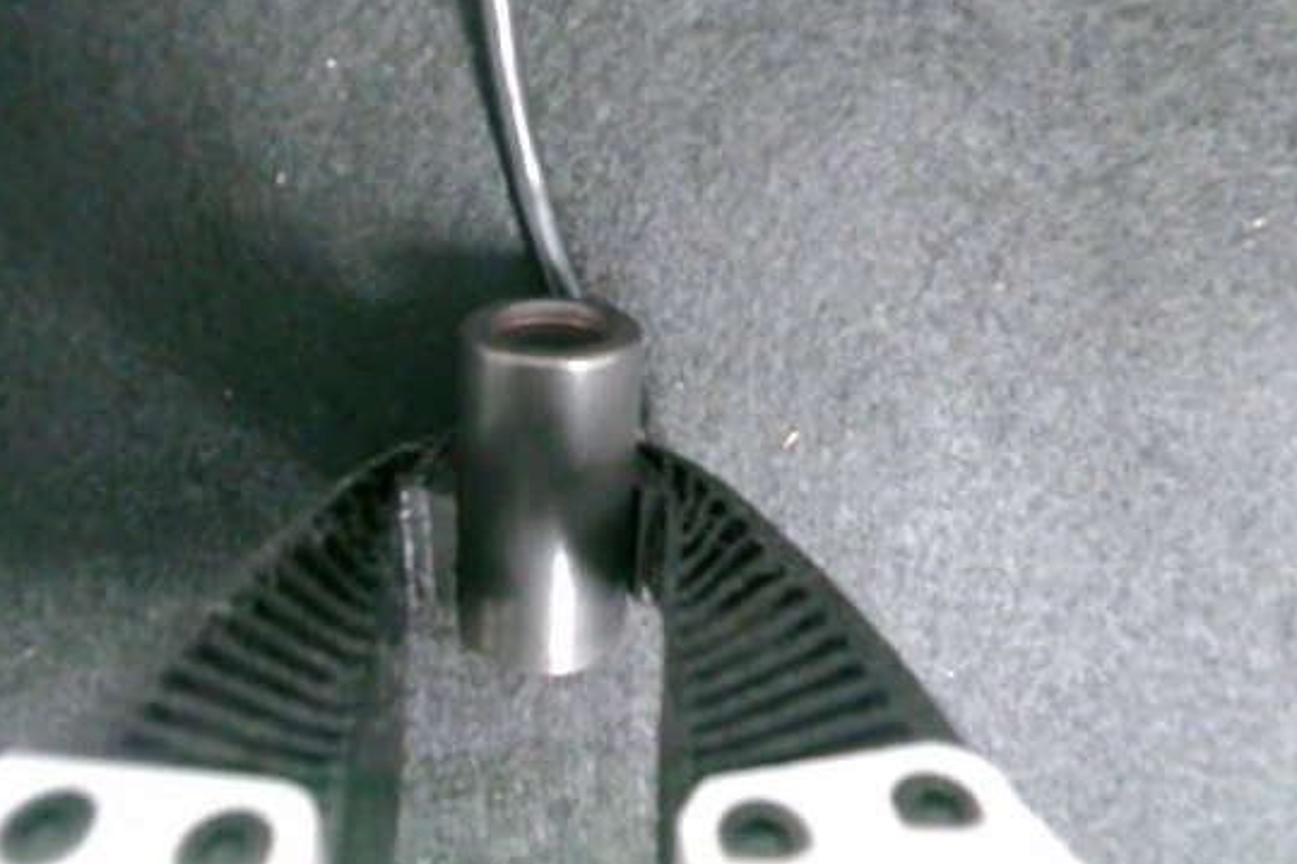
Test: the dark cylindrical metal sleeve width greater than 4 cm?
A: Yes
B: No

B

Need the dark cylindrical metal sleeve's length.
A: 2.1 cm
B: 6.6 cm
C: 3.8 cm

C

